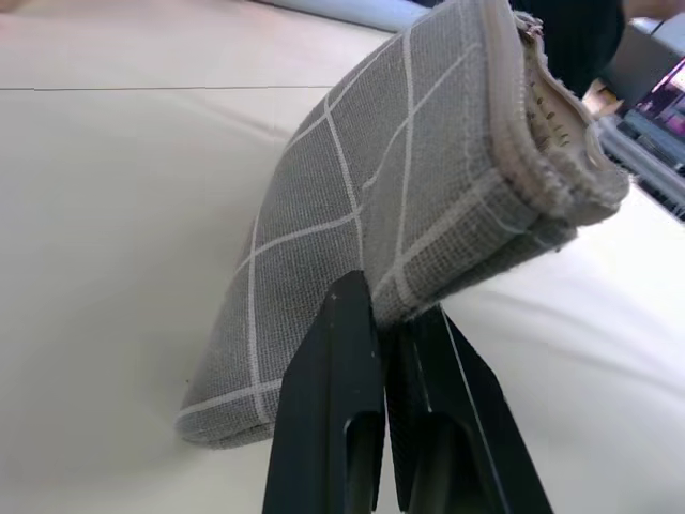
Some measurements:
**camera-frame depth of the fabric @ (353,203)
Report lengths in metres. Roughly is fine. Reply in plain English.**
The fabric @ (353,203) has a depth from the camera of 0.12 metres.

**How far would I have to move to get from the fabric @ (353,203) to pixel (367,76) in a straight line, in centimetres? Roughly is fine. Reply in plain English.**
The direct distance between the fabric @ (353,203) and pixel (367,76) works out to 5 centimetres.

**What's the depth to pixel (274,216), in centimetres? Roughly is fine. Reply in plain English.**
The range from the camera to pixel (274,216) is 14 centimetres.

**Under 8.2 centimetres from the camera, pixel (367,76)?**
No.

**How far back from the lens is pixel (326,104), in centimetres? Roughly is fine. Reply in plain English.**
Pixel (326,104) sits 15 centimetres from the camera.

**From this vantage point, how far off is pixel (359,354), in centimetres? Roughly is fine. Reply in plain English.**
Relative to the camera, pixel (359,354) sits at a depth of 6 centimetres.

